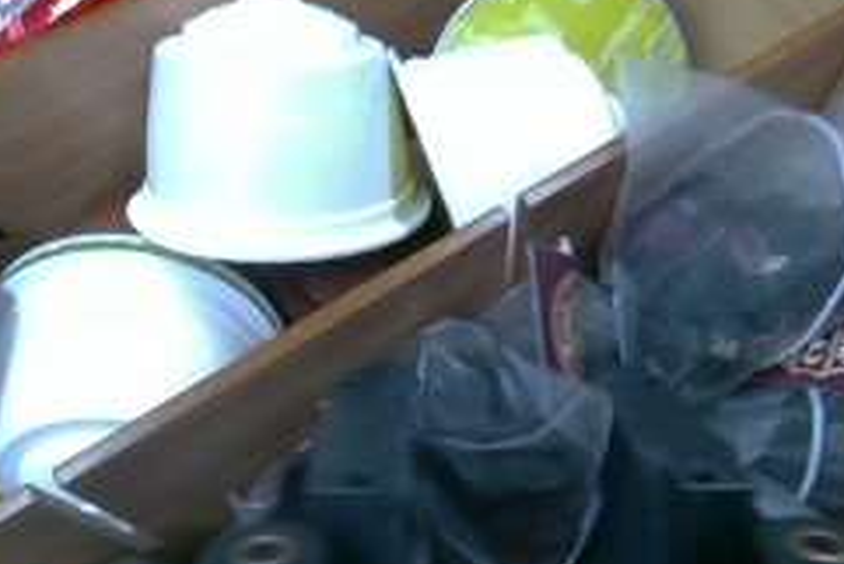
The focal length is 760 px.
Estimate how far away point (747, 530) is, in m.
0.069
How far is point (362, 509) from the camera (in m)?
0.071
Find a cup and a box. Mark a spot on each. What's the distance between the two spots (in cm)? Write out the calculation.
Cup: pixel (278, 183), depth ≈ 11.6 cm
Box: pixel (821, 22), depth ≈ 11.4 cm
Difference across the image ≈ 8.5 cm
Depth difference = 11.6 - 11.4 = 0.2 cm
Distance = sqrt(difference across the image^2 + depth difference^2) = sqrt(8.5^2 + 0.2^2) = 8.5 cm
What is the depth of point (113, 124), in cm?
13.6
